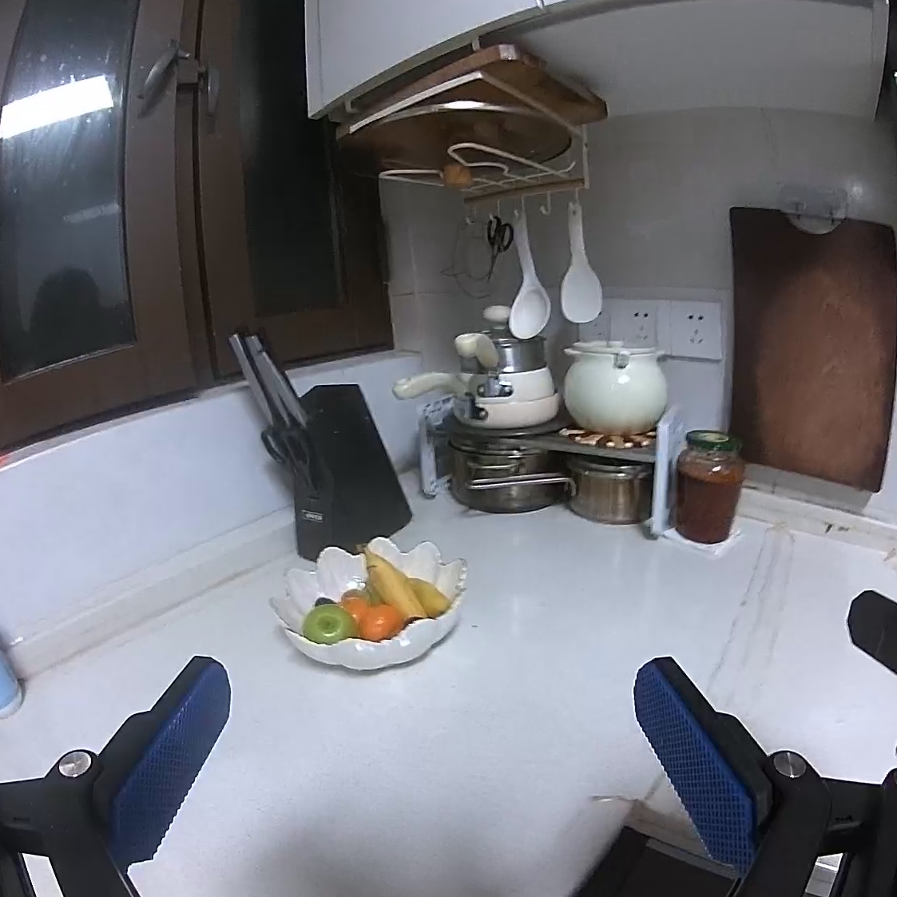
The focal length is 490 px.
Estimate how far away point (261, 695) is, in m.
0.424
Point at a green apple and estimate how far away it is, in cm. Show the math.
Location: (327, 621)
Opposite edges: (303, 622), (354, 622)
Apparent size = 354 − 303 = 51 px
True size ≈ 4.7 cm
Distance from the camera = focal length × true size / apparent size = 490 × 4.7 / 51 = 45.2 cm
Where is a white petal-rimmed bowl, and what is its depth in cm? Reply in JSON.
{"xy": [425, 639], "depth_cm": 43.5}
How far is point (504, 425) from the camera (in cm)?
72.1
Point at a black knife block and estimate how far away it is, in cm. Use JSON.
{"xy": [351, 466], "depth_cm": 63.0}
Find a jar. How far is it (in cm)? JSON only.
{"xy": [710, 486], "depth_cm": 57.0}
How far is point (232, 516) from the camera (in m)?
0.637
